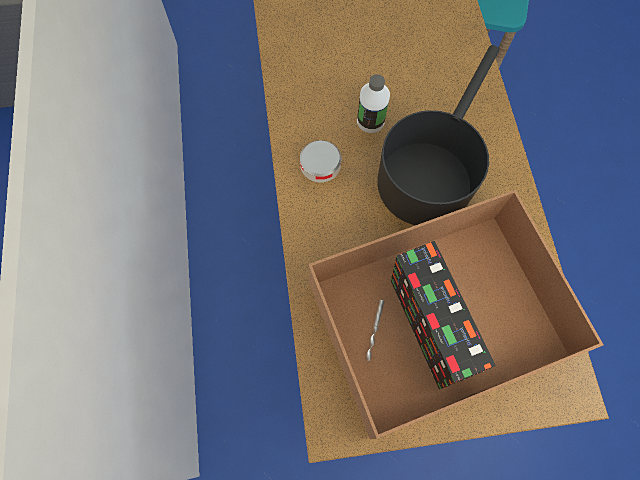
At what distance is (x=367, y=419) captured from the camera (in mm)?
848

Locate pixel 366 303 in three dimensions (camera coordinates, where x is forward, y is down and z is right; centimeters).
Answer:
(100.8, 12.0, 8.8)

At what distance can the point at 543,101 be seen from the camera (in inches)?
75.85

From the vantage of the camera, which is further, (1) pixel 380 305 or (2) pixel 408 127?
(2) pixel 408 127

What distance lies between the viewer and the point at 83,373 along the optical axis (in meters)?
0.809

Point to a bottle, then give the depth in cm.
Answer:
[373, 105], 105.5 cm

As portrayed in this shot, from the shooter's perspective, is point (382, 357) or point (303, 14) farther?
point (303, 14)

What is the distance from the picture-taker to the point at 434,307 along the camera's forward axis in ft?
2.760

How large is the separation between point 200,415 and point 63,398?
855mm

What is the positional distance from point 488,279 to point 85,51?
34.55 inches

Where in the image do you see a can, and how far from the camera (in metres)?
(320, 161), 1.080 metres

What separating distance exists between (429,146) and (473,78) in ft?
0.530

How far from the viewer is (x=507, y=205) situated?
1002mm

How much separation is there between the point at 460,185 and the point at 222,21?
4.523ft

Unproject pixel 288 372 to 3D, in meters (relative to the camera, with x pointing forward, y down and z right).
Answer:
(1.582, 0.394, -0.094)

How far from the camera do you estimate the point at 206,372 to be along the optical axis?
1582 millimetres

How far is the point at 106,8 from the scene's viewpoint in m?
1.168

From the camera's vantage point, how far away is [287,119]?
115.7 centimetres

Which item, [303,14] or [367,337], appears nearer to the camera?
[367,337]
